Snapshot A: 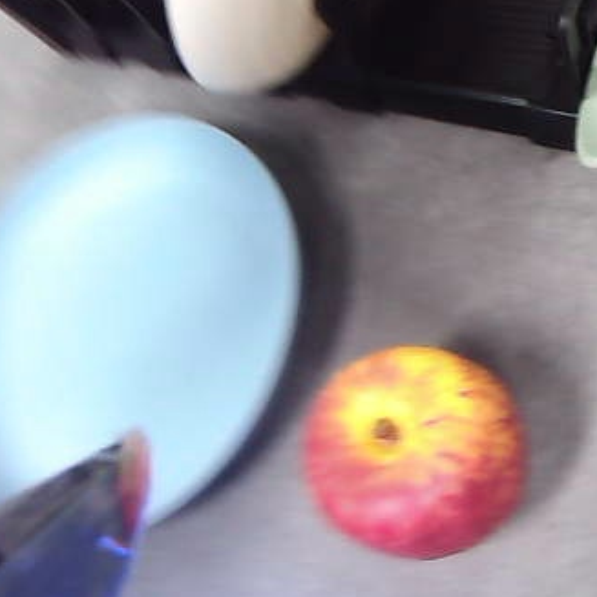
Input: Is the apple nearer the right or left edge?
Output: Right.
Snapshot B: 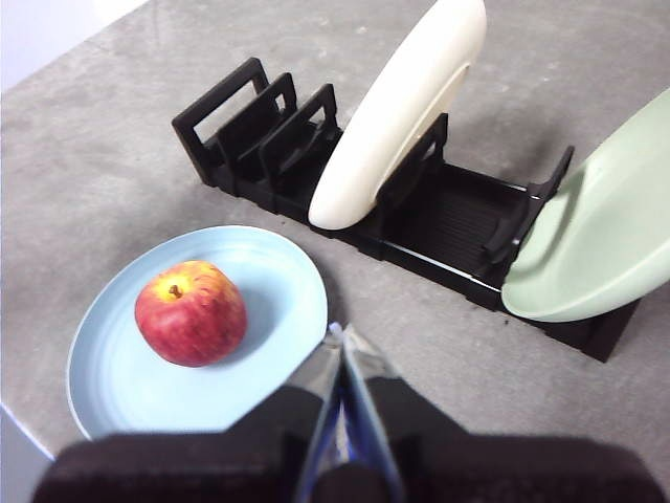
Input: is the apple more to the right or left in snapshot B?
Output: Left.
